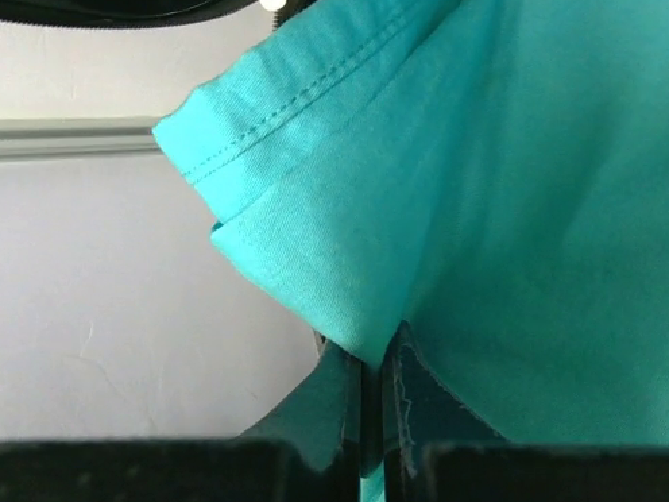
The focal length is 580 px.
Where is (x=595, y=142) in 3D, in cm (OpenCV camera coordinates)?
(6.7, -2.8, 14.4)

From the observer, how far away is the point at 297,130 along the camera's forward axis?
116 mm

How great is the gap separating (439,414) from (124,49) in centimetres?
48.8

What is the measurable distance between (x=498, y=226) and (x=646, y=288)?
0.132ft

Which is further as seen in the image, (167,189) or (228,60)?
(167,189)

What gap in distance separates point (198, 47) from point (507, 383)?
0.454 meters

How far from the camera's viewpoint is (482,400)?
0.470ft

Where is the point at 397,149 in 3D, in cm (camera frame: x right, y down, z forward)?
(1.4, -2.2, 12.6)

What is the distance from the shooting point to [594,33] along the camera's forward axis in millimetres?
142

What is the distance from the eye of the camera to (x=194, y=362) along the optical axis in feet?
1.990

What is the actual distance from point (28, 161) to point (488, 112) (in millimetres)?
551

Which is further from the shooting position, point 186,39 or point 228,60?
point 228,60

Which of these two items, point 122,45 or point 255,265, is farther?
point 122,45

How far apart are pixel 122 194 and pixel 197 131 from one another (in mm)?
532

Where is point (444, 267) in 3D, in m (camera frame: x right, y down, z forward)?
(0.028, 0.004, 0.144)

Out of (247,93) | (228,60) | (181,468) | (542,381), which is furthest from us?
(228,60)

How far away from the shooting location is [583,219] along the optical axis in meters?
0.145

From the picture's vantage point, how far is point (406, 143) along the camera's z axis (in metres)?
0.127

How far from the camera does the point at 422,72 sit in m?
0.130

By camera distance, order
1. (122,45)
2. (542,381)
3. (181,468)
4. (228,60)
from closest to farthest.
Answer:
(181,468) → (542,381) → (122,45) → (228,60)

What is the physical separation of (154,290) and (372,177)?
52.2 centimetres

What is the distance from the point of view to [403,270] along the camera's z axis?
0.128 metres

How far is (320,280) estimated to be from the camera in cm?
11.6
